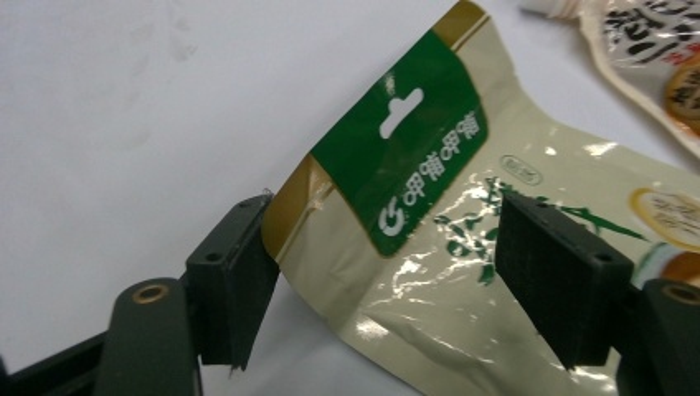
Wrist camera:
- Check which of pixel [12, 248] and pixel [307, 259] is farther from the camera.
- I think pixel [12, 248].
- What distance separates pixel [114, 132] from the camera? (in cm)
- Looks like 16.0 cm.
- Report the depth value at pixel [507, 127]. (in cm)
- Somewhere near 15.9 cm.
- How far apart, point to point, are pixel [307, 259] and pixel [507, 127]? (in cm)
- The distance is about 11.5 cm.
